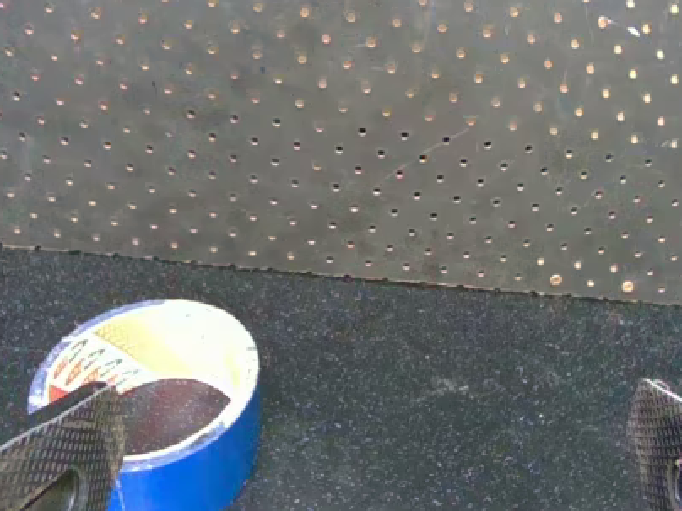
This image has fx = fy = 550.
### Compared to the tape roll at x=157, y=343, is the pegboard at x=544, y=103 down or up on screen?
[a] up [b] down
[a]

### In this image, would the pegboard at x=544, y=103 be right or left of the tape roll at x=157, y=343?
[a] right [b] left
[a]

### Moving forward 10 cm, would the gripper's fingertips go farther than the pegboard at x=544, y=103?
[a] Yes [b] No
[b]

